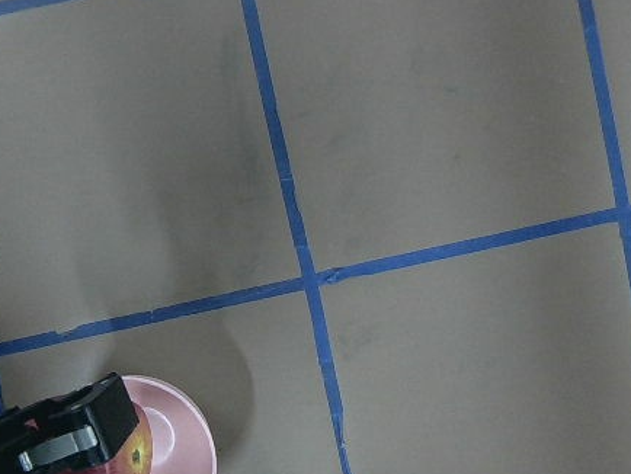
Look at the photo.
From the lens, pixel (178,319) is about 49 cm away.
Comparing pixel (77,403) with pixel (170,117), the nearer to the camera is pixel (77,403).
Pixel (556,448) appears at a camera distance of 50 cm.
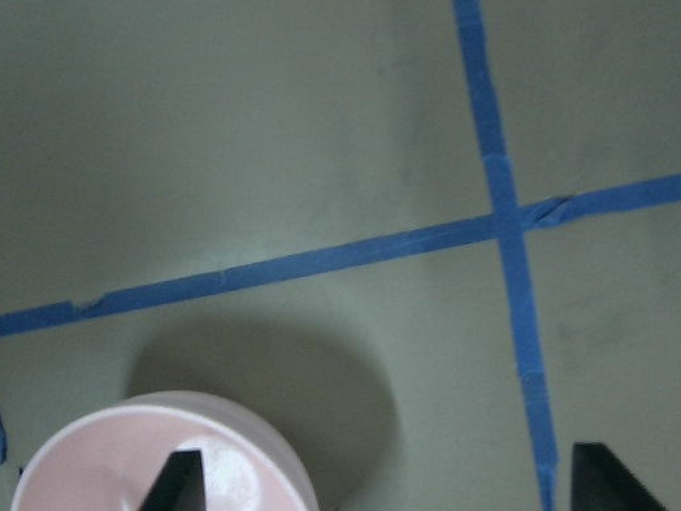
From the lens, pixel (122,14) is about 24 cm away.
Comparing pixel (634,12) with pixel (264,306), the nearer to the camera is pixel (634,12).
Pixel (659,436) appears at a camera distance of 24 cm.
